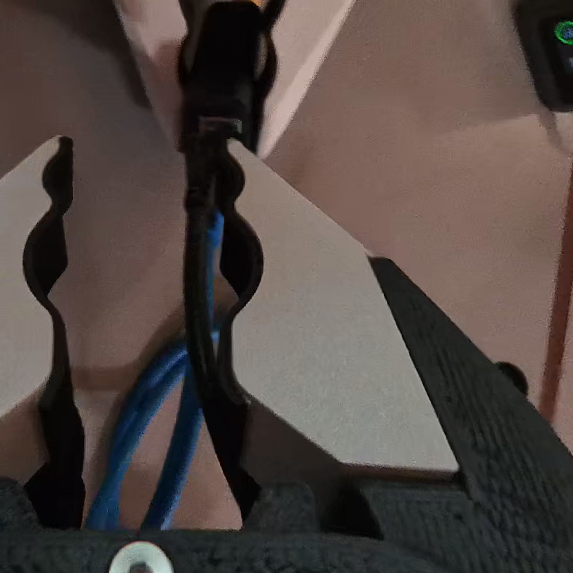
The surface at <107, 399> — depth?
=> 22.8 centimeters
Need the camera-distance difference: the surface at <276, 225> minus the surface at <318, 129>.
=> -16.4 centimeters
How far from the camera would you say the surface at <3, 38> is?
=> 16.5 centimeters
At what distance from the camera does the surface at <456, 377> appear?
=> 8.4 centimeters
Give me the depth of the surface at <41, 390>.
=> 6.9 centimeters
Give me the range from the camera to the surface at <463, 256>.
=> 35.9 centimeters
